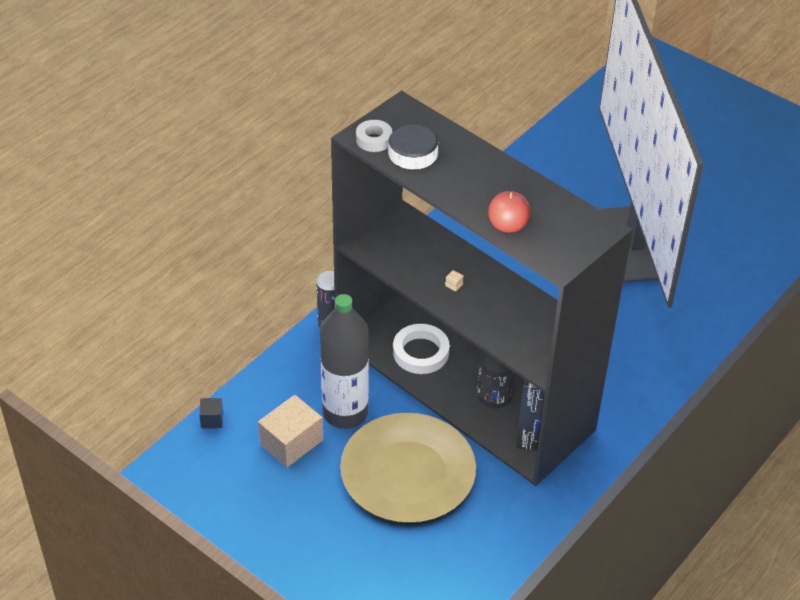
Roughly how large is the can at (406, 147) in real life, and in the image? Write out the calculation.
Real span ≈ 8.3 cm
Opposite edges: (388, 147), (437, 147)
Span in pixels = 437 − 388 = 49 px
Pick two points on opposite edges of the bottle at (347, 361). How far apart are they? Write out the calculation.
Real span ≈ 8.4 cm
Opposite edges: (321, 361), (367, 361)
Span in pixels = 367 − 321 = 46 px
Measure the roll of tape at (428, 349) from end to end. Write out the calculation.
Real span ≈ 10.8 cm
Opposite edges: (393, 349), (448, 349)
Span in pixels = 448 − 393 = 55 px
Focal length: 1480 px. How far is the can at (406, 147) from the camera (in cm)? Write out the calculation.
Distance from the camera = focal length × real span ÷ span in pixels = 1480 × 8.3 ÷ 49 = 250.7 cm
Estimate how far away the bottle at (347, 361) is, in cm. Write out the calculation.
Distance from the camera = focal length × real span ÷ span in pixels = 1480 × 8.4 ÷ 46 = 270.3 cm
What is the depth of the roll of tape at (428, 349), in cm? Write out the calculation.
Distance from the camera = focal length × real span ÷ span in pixels = 1480 × 10.8 ÷ 55 = 290.6 cm
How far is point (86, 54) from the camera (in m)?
4.567
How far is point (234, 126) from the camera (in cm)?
434.6
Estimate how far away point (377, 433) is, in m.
2.799
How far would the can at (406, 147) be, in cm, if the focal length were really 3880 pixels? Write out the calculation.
Distance from the camera = focal length × real span ÷ span in pixels = 3880 × 8.3 ÷ 49 = 657.2 cm
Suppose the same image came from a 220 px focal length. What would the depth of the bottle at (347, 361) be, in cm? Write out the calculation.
Distance from the camera = focal length × real span ÷ span in pixels = 220 × 8.4 ÷ 46 = 40.2 cm
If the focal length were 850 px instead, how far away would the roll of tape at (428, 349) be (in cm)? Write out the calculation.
Distance from the camera = focal length × real span ÷ span in pixels = 850 × 10.8 ÷ 55 = 166.9 cm
